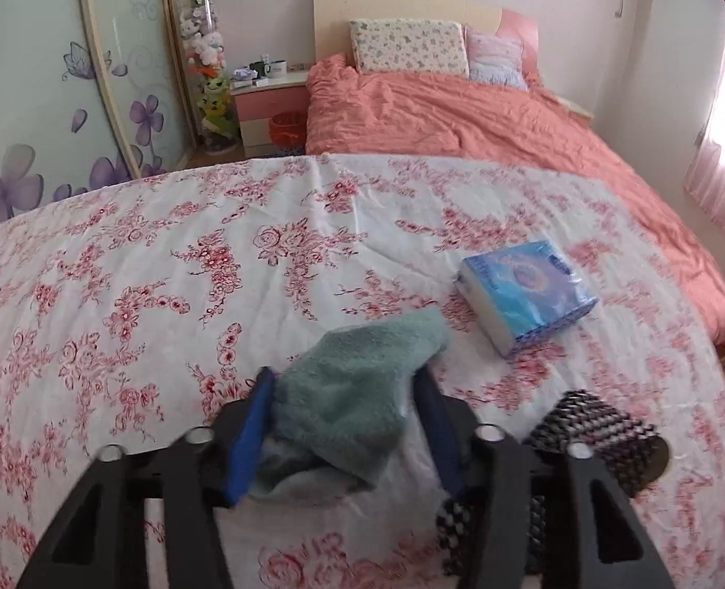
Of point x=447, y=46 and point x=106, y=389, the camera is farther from point x=447, y=46.
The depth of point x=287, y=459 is 0.091 m.
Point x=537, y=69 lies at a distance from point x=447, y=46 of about 0.777 m.
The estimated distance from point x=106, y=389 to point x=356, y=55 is 1.830 m.
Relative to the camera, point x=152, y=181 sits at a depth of 0.248 m.
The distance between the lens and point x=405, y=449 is 0.119 m.
